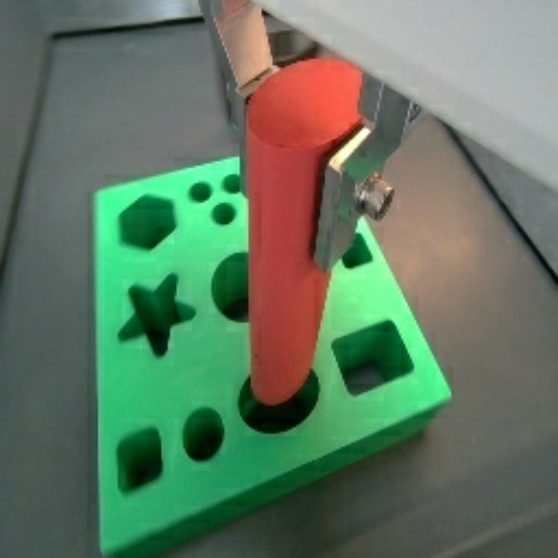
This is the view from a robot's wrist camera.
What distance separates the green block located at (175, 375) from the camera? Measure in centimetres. 23.1 centimeters
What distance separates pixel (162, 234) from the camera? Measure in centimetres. 33.6 centimeters
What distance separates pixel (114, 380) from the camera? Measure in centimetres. 22.8 centimeters
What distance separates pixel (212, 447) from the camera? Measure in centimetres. 25.4 centimeters
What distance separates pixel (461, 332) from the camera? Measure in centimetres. 31.1 centimeters
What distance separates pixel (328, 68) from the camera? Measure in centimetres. 13.8 centimeters
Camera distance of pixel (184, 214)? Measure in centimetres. 30.0 centimeters
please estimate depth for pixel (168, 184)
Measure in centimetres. 31.8 centimeters
